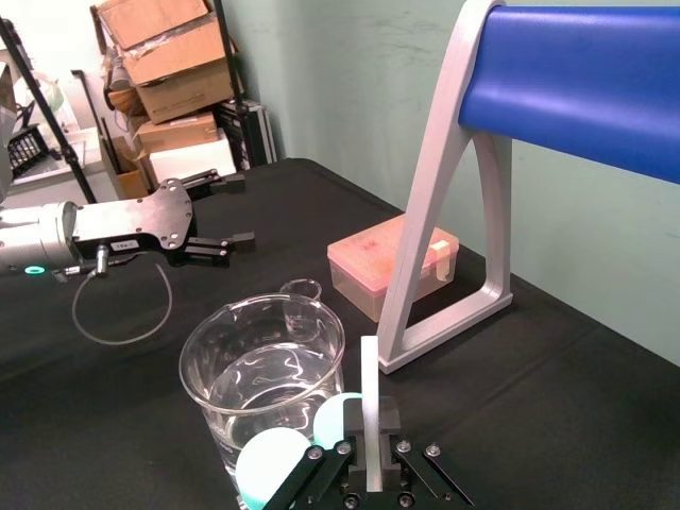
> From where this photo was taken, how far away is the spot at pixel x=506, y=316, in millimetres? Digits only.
412
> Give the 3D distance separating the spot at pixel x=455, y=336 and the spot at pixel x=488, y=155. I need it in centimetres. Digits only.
17.0
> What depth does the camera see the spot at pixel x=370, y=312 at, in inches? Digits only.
16.5
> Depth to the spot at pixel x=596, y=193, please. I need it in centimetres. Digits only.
62.7
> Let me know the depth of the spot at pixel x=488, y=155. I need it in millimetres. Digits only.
318
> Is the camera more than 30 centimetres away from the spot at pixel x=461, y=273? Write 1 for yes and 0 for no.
1
